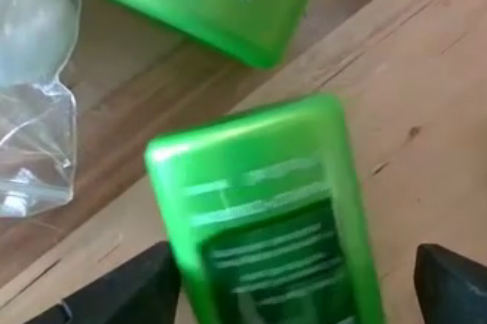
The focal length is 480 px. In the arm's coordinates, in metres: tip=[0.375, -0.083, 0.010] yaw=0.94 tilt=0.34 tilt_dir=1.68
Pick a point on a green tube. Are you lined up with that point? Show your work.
Green tube: at (272, 283)
Where the gripper would land: (296, 267)
Error right in the image ≈ -0.012 m
Error up in the image ≈ 0.005 m (measured in the arm's xy plane; from this camera angle, the point appears below the landing spot)
Image right, in the arm's axes = (cos(yaw), sin(yaw)) = (cos(0.94), sin(0.94)) = (0.590, 0.808)
Image up, in the arm's axes = (-sin(yaw), cos(yaw)) = (-0.808, 0.590)
Move = error right × image right + error up × image up = -0.012 × (0.590, 0.808) + 0.005 × (-0.808, 0.590) = (-0.011, -0.007) m
Target = tip + move = (0.375, -0.083) + (-0.011, -0.007) = (0.364, -0.090) m
Length of the move = √((-0.011)² + (-0.007)²) = 0.013 m
Lined up (within 0.02 m)? 0.013 < 0.02, so yes
